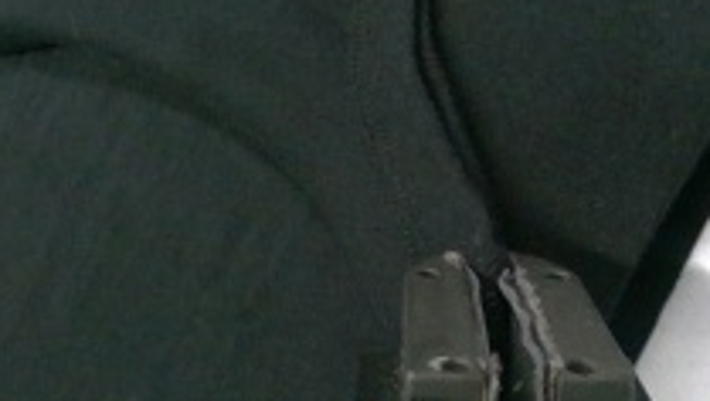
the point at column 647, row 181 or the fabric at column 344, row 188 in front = The point at column 647, row 181.
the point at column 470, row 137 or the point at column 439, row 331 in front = The point at column 439, row 331.
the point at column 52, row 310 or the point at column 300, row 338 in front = The point at column 300, row 338.
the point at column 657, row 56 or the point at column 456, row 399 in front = The point at column 456, row 399.
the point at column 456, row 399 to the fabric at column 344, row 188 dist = 96 mm.
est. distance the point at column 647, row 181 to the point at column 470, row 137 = 44 mm.
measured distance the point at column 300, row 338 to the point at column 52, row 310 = 109 mm.
